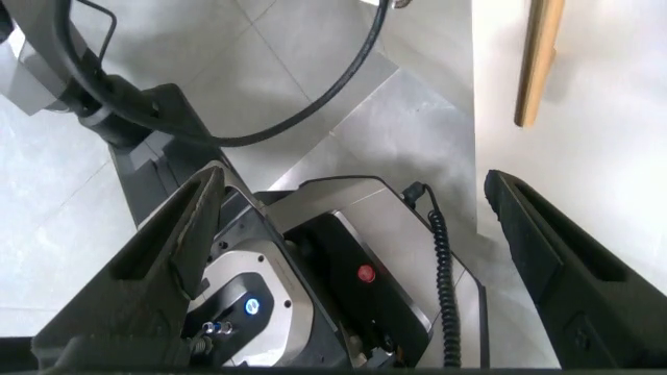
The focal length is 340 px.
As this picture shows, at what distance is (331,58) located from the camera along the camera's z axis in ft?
2.49

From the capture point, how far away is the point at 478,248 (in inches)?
27.45

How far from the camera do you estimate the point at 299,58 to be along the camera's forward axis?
2.348ft

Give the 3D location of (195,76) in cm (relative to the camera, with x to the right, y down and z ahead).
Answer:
(-25.4, -20.5, 63.1)

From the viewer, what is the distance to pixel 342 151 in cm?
91.5

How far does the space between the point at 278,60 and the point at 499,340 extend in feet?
2.24

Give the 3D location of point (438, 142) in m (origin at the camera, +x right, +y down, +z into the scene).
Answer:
(0.249, -0.105, 0.801)

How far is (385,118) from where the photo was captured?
2.899 ft

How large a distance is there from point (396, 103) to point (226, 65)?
433 millimetres

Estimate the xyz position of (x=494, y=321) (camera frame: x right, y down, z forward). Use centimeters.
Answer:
(30.4, 25.2, 63.4)

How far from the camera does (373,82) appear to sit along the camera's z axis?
0.88 metres

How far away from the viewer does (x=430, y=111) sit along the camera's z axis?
828 millimetres

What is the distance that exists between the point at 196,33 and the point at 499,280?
2.342ft

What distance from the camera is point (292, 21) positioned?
2.126ft

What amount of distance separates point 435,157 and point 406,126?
0.11 m

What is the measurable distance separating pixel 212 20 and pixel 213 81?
11.5cm

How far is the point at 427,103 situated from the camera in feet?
2.75

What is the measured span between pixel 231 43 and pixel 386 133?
1.396ft
